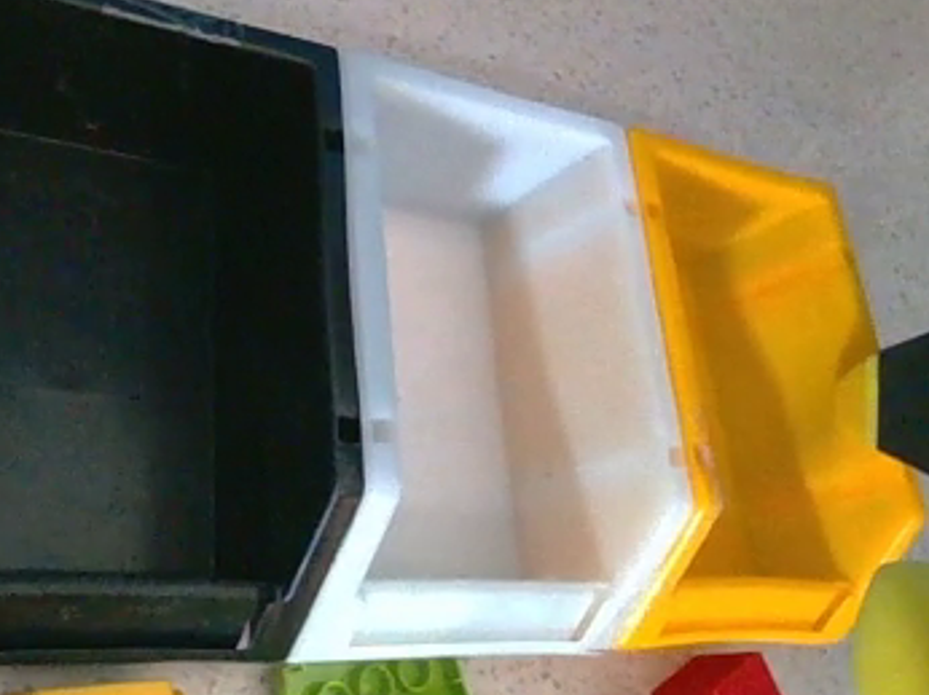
Would a 50 centimetres advance of the TCP along its approach vector fall short of the black bin seen at (x=108, y=312)? (Y/N) N.
Which way should the end effector shift to line up with the white bin seen at (x=495, y=363), left or right? Right.
Relative to the gripper, is the black bin seen at (x=108, y=312) on the left? (Y/N) Y.
What distance separates the white bin seen at (x=495, y=363) from the camera? I need it in centimetres. Round it. Say it as you would aloud. Forty-one centimetres.
